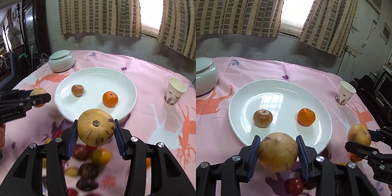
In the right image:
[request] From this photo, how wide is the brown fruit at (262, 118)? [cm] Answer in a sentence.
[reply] The span of the brown fruit at (262, 118) from edge to edge is 4.2 cm.
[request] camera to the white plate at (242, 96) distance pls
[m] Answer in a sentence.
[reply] The camera is separated from the white plate at (242, 96) by 0.269 m.
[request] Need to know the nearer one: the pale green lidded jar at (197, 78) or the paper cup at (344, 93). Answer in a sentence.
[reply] Checking the pale green lidded jar at (197, 78) against the paper cup at (344, 93), the one with less depth is the pale green lidded jar.
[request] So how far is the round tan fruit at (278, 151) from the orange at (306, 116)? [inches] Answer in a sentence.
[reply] Taking depth into account, the round tan fruit at (278, 151) and the orange at (306, 116) are 6.8 in apart.
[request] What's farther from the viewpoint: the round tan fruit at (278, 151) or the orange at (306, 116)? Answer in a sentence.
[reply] Of the round tan fruit at (278, 151) and the orange at (306, 116), the one with the larger depth is the orange.
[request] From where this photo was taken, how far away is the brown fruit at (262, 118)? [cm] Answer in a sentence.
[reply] Seen from the camera, the brown fruit at (262, 118) lies at a depth of 21.9 cm.
